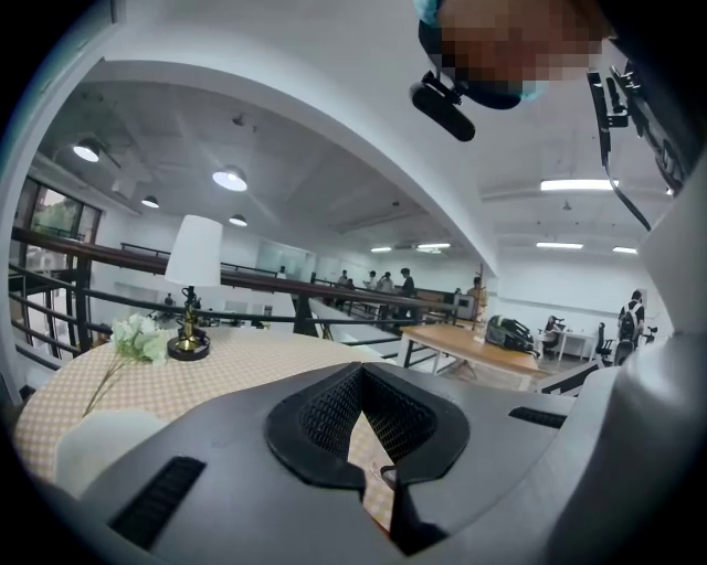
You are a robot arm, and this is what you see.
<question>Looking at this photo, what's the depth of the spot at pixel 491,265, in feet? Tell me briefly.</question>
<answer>Estimated at 12.0ft.</answer>
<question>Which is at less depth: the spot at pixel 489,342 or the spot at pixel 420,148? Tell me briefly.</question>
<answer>The closer one is the spot at pixel 489,342.</answer>
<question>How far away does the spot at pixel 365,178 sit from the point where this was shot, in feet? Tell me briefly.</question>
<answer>Maybe 10.6ft.</answer>
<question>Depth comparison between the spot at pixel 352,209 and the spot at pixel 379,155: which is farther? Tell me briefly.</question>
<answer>The more distant is the spot at pixel 352,209.</answer>
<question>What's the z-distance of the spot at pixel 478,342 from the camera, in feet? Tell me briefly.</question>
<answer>Approximately 3.7ft.</answer>
